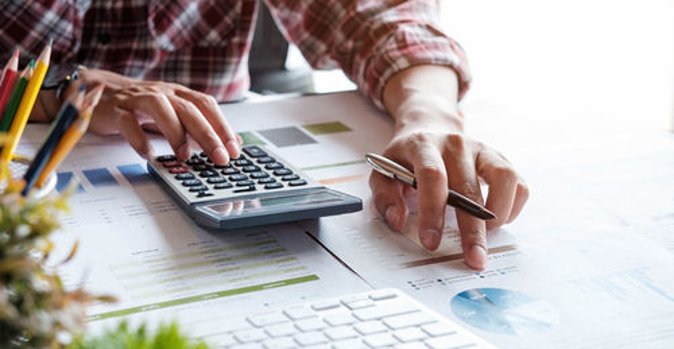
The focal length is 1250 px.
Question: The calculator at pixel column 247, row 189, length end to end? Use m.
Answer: I make the calculator at pixel column 247, row 189 about 0.184 m.

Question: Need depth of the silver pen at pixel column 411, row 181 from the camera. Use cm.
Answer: It's roughly 111.4 cm from the lens.

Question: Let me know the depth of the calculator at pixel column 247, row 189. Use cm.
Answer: Roughly 108.5 cm.

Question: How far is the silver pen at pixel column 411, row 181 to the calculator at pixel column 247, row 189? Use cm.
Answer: I get 14.8 cm.

